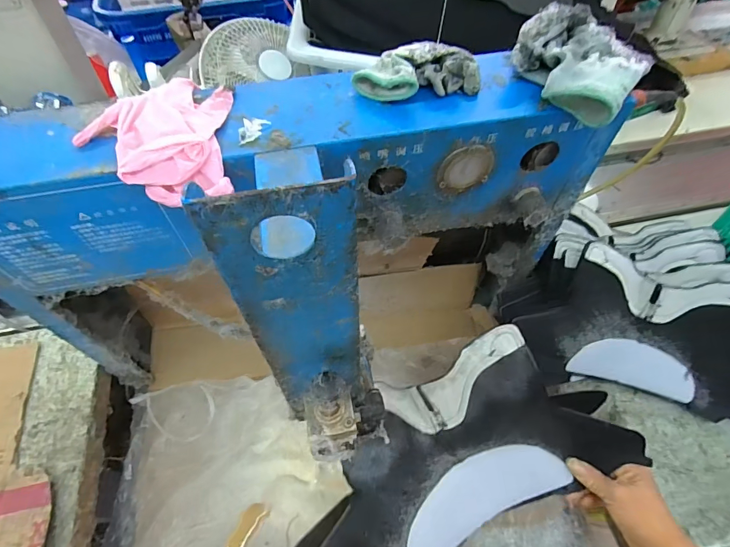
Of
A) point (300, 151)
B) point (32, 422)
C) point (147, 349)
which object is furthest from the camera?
point (147, 349)

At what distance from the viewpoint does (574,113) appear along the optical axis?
0.381 meters

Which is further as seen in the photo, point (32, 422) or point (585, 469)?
point (32, 422)

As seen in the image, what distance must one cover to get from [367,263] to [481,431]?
29.8 cm

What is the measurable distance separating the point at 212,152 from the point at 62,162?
0.427 feet

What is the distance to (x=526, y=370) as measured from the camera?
44.4 centimetres

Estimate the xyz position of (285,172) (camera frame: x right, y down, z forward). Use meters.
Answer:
(-0.068, -0.086, 0.342)

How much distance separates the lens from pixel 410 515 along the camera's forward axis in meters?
0.398

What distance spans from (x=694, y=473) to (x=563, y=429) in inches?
10.92

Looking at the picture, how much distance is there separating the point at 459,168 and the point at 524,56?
11.2 cm

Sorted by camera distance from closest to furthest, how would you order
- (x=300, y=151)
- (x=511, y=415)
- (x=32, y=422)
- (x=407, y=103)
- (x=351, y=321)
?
(x=351, y=321), (x=300, y=151), (x=407, y=103), (x=511, y=415), (x=32, y=422)

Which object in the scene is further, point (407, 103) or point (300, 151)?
point (407, 103)

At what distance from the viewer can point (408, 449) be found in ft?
1.418

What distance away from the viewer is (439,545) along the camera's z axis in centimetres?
41.1

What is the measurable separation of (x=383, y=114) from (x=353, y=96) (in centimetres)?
4.0

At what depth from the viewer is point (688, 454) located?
56.5cm

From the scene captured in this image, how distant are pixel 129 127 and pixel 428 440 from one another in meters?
0.429

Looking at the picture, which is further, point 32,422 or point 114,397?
point 114,397

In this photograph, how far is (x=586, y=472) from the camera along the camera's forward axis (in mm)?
427

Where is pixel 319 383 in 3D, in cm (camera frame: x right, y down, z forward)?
(-2.8, 6.8, 24.3)

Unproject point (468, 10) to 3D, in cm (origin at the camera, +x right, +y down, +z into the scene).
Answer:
(13.6, -34.6, 53.4)

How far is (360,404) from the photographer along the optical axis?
0.327 metres

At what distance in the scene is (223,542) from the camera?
1.843ft
